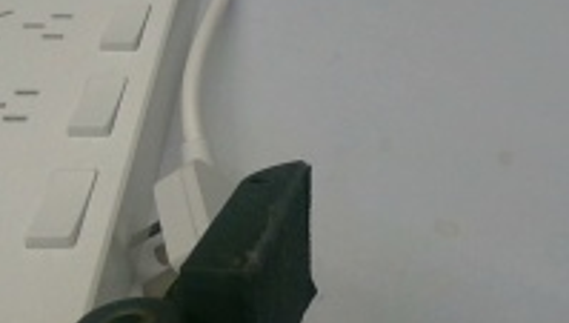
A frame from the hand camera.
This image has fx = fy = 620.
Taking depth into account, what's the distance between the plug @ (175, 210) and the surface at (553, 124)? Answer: 157 mm
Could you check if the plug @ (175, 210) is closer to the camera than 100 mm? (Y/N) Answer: N
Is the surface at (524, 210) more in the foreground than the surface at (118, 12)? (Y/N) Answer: Y
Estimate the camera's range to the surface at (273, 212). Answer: 87 mm
